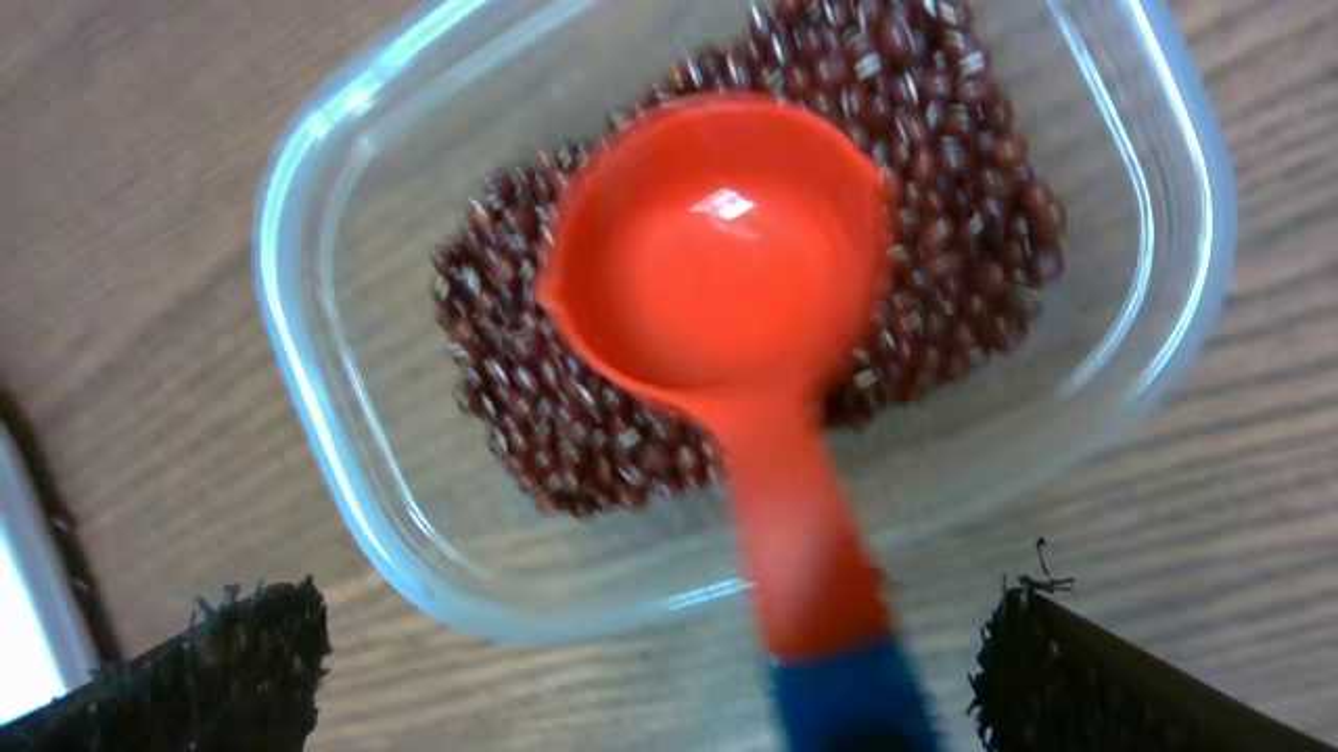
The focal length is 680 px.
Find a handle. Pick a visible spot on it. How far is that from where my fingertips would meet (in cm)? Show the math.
Where the fingertips would meet: at (662, 622), depth ≈ 9.5 cm
Handle: at (824, 615), depth ≈ 10.2 cm
Forward = object depth - fingertip depth = 10.2 - 9.5 = 0.7 cm
Right of the fingertips ≈ 2.4 cm
Down from the fingertips ≈ 0.2 cm
Straight-line distance = √(forward² + right² + down²) = √(0.7² + 2.4² + 0.2²) = 2.5 cm
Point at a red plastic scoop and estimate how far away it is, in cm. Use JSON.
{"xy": [713, 283], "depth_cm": 15.0}
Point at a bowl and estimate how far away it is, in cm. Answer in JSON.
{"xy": [494, 80], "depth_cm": 19.8}
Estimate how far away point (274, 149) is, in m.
0.220
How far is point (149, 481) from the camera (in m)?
0.240
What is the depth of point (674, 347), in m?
0.149
